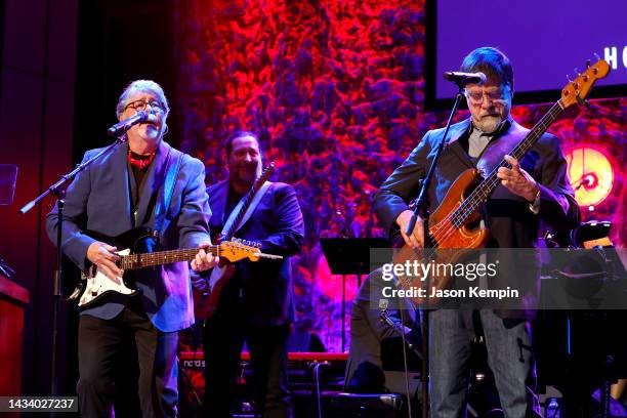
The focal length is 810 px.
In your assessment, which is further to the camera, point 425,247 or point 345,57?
point 345,57

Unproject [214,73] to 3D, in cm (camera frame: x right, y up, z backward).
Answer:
(-109, 149, -891)

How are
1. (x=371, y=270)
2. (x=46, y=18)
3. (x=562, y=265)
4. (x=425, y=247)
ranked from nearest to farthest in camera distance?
(x=425, y=247)
(x=562, y=265)
(x=371, y=270)
(x=46, y=18)

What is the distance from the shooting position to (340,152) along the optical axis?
8305 mm

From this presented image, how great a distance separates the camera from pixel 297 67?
8.54 metres

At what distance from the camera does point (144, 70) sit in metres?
8.69

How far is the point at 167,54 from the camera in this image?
892cm

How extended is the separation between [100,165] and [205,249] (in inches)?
31.6

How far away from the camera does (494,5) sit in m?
7.38

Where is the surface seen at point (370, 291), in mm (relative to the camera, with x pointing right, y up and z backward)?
(420, -609, -5984)

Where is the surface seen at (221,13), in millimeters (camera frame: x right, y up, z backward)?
(-1015, 2159, -8961)

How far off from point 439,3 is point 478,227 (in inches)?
178

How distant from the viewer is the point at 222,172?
8734 millimetres

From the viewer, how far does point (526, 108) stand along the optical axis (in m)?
7.50

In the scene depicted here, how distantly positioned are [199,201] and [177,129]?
15.1 ft

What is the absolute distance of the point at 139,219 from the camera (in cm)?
432

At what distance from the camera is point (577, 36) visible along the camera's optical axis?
7.00 m

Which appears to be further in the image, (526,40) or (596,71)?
(526,40)

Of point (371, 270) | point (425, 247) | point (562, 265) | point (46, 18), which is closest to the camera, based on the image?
point (425, 247)

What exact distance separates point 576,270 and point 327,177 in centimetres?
418

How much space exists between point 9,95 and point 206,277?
286 cm

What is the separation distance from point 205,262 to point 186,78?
5136mm
